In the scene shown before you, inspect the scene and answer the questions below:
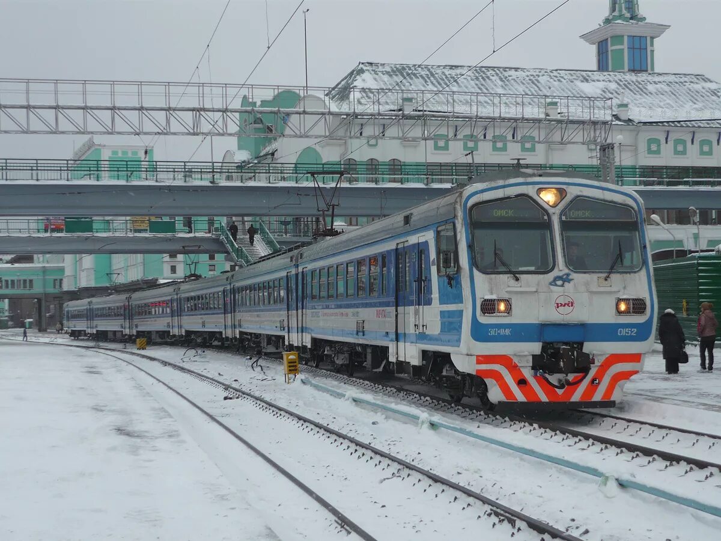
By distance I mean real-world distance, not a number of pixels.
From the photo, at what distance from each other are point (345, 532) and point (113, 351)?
38.8 metres

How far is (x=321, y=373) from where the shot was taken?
22.4 metres

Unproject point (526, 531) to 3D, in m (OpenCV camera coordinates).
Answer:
(1.28, 2.01, 7.00)

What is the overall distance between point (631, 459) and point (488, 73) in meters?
59.9

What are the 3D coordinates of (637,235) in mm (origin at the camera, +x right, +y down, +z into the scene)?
(3821, -484, 12516)

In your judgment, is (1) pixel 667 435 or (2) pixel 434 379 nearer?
(1) pixel 667 435

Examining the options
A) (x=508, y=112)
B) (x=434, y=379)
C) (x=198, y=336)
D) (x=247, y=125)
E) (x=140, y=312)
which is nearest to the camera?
(x=434, y=379)

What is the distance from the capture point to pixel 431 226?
13391 millimetres

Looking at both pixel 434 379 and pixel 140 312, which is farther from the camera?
pixel 140 312

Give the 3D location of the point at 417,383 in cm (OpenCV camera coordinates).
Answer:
(115, 228, 1825)

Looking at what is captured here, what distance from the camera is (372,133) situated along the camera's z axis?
58.1m

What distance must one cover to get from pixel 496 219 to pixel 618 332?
222 cm

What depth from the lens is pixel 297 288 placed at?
23125mm

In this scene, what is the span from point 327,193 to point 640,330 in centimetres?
3073

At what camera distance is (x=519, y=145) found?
59719mm

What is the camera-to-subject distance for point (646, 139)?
62.7 m

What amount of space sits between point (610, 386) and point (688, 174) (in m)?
53.9

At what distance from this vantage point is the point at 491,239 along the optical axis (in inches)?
478

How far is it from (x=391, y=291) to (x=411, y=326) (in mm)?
1188

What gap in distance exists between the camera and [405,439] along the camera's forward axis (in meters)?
11.6

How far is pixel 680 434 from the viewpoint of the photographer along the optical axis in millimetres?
10820

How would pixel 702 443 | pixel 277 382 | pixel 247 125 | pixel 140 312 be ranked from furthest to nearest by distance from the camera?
pixel 140 312, pixel 247 125, pixel 277 382, pixel 702 443

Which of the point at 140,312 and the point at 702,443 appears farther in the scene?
the point at 140,312
